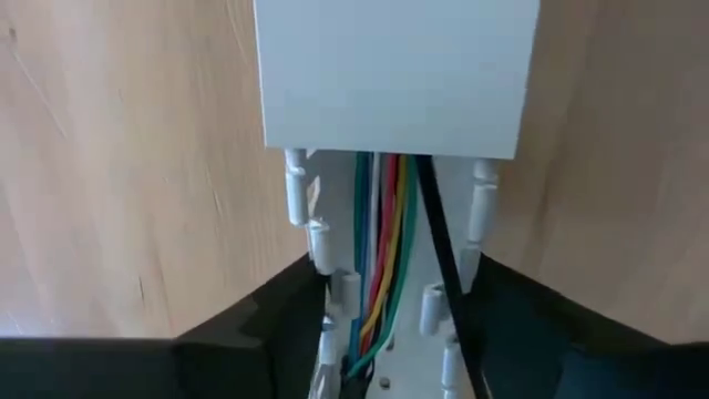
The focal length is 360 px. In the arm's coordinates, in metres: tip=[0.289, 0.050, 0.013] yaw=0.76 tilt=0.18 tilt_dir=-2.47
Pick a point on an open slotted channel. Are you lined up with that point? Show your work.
Open slotted channel: at (321, 239)
Spot straight below the gripper: (390, 265)
Error right in the image ≈ -0.015 m
Error up in the image ≈ 0.018 m
Image right, in the arm's axes = (cos(yaw), sin(yaw)) = (cos(0.76), sin(0.76)) = (0.725, 0.689)
Image up, in the arm's axes = (-sin(yaw), cos(yaw)) = (-0.689, 0.725)
Move = error right × image right + error up × image up = -0.015 × (0.725, 0.689) + 0.018 × (-0.689, 0.725) = (-0.023, 0.003) m
New position = tip + move = (0.289, 0.050) + (-0.023, 0.003) = (0.266, 0.053) m
Distance to move = √((-0.023)² + 0.003²) = 0.023 m
Lined up (within 0.02 m)? 0.023 ≥ 0.02, so no
